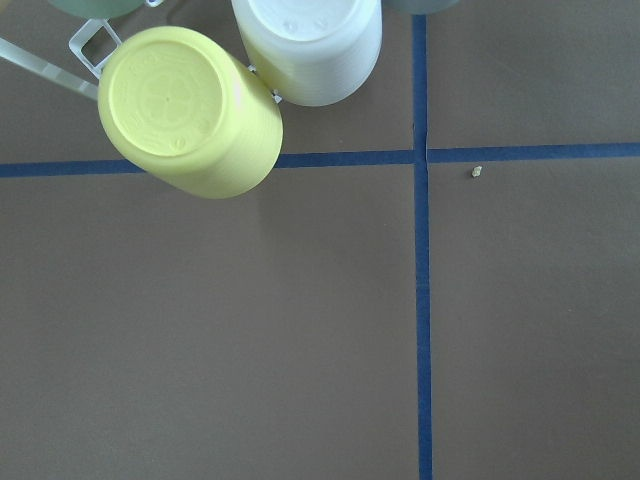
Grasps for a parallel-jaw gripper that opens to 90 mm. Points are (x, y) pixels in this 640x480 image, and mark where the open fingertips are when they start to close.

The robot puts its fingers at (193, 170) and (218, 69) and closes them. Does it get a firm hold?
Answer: No

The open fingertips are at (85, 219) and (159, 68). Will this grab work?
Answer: No

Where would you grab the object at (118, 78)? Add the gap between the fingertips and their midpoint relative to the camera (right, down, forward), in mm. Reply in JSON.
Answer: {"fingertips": [[151, 195], [246, 42]], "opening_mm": 79, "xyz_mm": [-54, -54, 205]}

